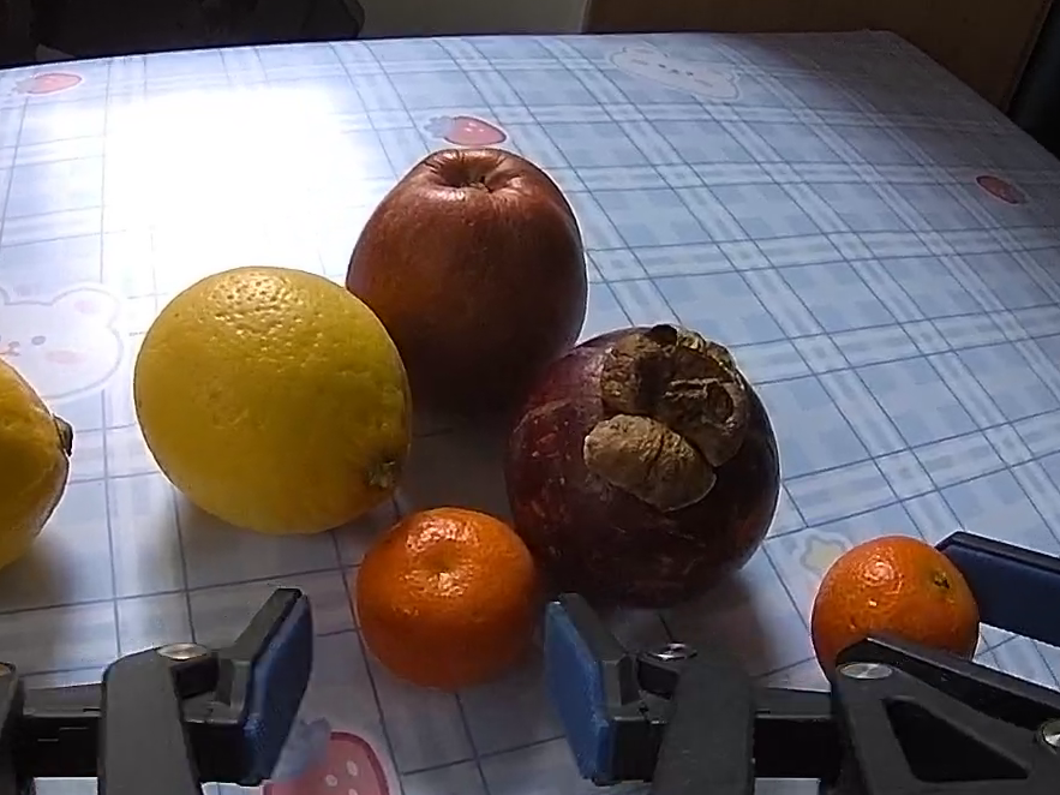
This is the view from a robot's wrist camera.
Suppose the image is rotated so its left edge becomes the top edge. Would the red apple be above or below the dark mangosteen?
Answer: Above.
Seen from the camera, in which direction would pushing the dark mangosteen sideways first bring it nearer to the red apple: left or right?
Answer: Left.
